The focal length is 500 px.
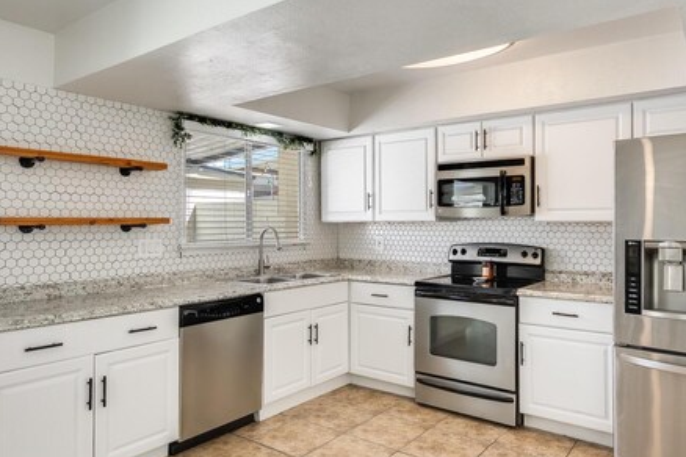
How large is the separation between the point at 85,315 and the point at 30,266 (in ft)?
2.14

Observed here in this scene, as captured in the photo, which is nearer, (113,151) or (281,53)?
(281,53)

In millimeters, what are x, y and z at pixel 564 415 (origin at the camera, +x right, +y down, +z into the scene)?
(1380, 1163, 3000)

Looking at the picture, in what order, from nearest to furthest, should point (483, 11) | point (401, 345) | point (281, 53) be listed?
point (483, 11)
point (281, 53)
point (401, 345)

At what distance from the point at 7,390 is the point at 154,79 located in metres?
1.66

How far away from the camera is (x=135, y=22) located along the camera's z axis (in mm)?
2410

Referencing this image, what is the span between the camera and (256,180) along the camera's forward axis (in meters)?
4.22

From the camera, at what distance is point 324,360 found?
12.6 feet

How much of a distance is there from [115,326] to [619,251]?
2651 millimetres

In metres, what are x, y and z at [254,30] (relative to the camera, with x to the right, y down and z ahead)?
(-0.36, -0.82, 2.09)

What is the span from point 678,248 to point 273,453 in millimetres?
2470

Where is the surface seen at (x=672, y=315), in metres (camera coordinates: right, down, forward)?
(1.64, 0.43, 2.37)

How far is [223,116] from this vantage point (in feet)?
12.2

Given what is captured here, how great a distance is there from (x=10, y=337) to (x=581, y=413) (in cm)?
306

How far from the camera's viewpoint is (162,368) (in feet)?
9.26

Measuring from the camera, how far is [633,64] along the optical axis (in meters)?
2.89

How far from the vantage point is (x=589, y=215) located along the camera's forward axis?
10.5ft

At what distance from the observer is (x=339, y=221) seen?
460 cm

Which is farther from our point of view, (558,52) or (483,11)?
(558,52)

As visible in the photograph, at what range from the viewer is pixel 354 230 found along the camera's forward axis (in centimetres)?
488

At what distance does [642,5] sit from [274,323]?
9.03 feet

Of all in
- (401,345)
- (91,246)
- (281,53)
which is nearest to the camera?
(281,53)

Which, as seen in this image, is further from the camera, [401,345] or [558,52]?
[401,345]
